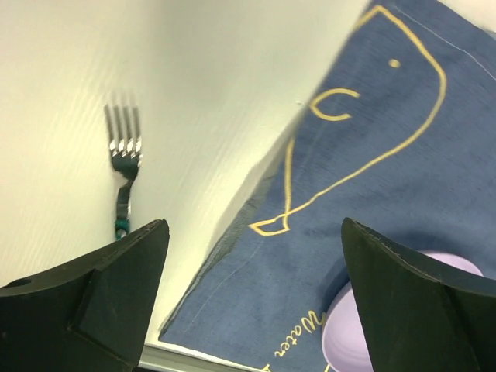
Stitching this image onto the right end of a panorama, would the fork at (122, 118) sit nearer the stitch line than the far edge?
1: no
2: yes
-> 2
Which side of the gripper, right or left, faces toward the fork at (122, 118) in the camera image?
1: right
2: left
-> 2
